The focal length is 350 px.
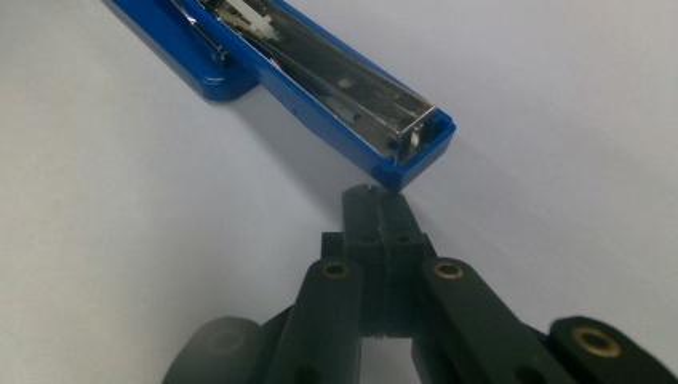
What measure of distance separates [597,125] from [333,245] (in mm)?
138

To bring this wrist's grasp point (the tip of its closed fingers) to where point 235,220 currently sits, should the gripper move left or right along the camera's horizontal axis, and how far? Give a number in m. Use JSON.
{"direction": "left", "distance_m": 0.046}

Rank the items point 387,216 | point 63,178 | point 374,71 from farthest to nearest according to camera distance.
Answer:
point 63,178 > point 374,71 > point 387,216

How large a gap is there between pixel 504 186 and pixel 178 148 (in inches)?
5.12

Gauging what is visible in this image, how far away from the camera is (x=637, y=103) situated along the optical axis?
0.512 ft

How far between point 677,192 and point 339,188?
0.135 m

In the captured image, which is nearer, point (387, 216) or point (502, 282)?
point (387, 216)

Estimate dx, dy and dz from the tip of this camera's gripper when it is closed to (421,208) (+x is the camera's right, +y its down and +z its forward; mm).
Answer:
(23, 0, 19)

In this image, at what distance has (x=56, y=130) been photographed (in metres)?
0.139

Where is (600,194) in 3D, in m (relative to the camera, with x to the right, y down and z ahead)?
(0.104, 0.001, 0.137)

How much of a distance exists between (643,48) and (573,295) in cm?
13.4

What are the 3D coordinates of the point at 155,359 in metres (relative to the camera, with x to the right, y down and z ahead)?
(-0.057, 0.053, 0.108)

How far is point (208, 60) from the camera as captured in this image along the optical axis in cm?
14.1

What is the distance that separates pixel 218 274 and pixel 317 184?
48 mm

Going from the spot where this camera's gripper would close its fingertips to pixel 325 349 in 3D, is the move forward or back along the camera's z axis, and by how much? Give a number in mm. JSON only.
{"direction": "back", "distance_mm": 62}

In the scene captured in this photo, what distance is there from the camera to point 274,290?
0.387ft

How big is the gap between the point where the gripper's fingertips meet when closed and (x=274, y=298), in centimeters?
4.3

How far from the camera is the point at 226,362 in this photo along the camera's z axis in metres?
0.050

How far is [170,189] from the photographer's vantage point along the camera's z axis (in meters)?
0.131

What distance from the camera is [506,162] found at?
141 mm

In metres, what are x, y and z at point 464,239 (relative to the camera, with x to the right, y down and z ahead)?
(0.046, 0.018, 0.128)

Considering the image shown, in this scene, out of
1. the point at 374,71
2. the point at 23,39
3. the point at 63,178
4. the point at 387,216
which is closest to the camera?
the point at 387,216

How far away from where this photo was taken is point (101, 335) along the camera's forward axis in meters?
0.110

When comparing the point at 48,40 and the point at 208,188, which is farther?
the point at 48,40

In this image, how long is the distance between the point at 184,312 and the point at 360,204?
0.231ft

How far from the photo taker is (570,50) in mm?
167
